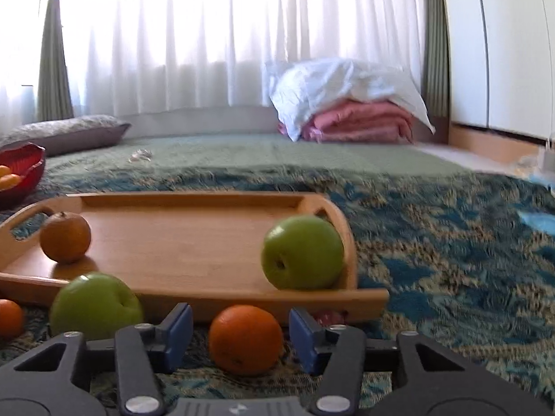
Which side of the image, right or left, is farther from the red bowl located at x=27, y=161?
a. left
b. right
b.
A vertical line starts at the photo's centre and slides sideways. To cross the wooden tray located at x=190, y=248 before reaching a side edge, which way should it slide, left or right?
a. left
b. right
a.
